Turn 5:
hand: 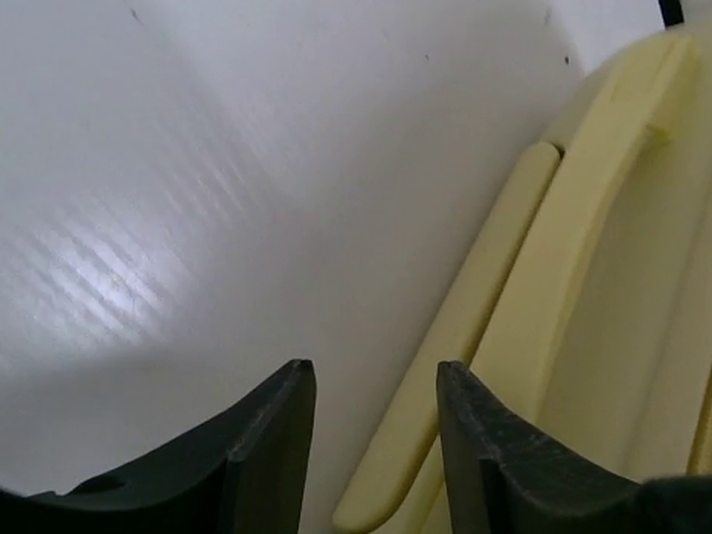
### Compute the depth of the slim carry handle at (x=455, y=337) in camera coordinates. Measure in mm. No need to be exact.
Roughly 195 millimetres

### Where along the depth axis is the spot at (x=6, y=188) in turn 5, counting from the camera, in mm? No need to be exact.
Roughly 140 millimetres

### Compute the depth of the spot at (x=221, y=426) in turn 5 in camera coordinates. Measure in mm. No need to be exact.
Roughly 100 millimetres

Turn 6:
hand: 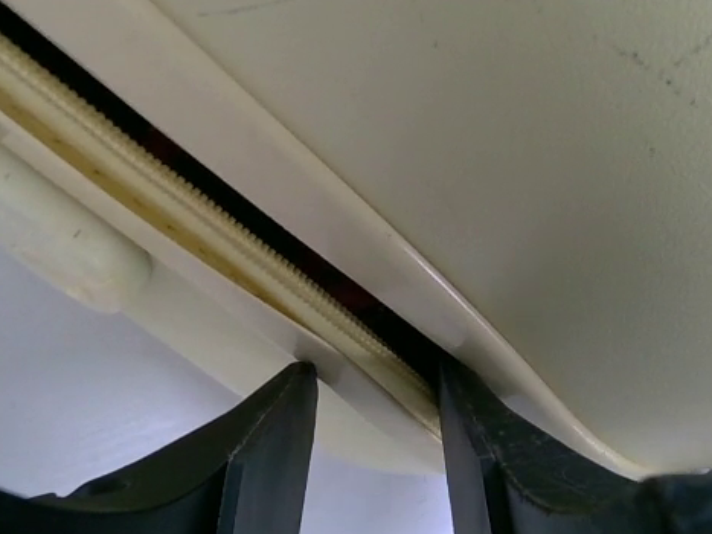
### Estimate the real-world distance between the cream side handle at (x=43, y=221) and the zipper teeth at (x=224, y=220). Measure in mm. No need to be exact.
Roughly 41 millimetres

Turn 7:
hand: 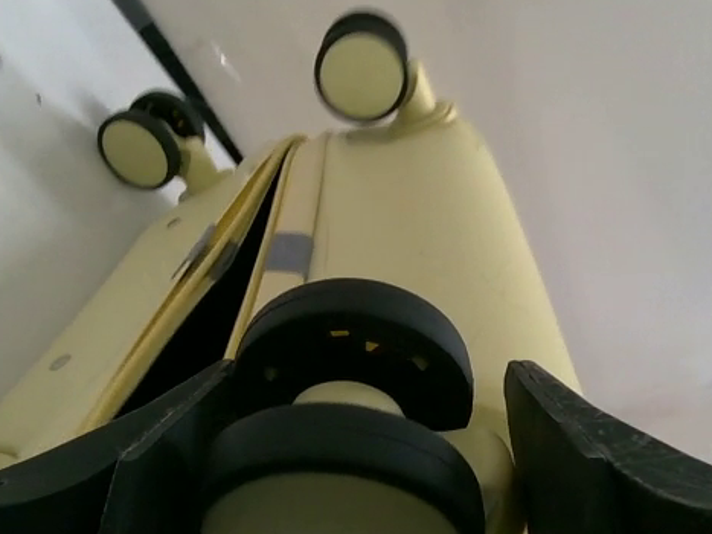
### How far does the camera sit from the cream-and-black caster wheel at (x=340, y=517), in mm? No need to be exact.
Roughly 96 millimetres

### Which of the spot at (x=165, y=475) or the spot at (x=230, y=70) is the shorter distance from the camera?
The spot at (x=165, y=475)

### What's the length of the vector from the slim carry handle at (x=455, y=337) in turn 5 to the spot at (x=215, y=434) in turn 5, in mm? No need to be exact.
Roughly 114 millimetres

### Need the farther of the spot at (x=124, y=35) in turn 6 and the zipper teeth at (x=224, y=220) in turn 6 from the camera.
The zipper teeth at (x=224, y=220) in turn 6

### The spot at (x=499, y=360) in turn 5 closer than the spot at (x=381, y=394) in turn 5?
Yes

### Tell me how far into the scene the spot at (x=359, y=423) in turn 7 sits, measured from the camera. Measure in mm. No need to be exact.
Roughly 97 millimetres

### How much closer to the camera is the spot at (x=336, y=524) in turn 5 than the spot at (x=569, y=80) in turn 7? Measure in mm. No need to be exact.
400 millimetres

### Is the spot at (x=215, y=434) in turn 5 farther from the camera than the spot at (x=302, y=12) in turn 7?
No

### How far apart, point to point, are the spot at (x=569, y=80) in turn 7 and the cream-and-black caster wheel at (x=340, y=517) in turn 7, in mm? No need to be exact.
Roughly 573 millimetres

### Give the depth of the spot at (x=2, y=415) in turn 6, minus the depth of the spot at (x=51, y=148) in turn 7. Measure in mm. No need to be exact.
-193 millimetres

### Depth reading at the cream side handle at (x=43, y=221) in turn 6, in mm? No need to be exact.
Roughly 136 millimetres

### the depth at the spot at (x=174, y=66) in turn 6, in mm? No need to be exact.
Roughly 113 millimetres

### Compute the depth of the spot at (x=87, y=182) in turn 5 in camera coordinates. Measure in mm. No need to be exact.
Roughly 152 millimetres

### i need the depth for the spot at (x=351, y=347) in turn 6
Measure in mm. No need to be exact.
Roughly 143 millimetres

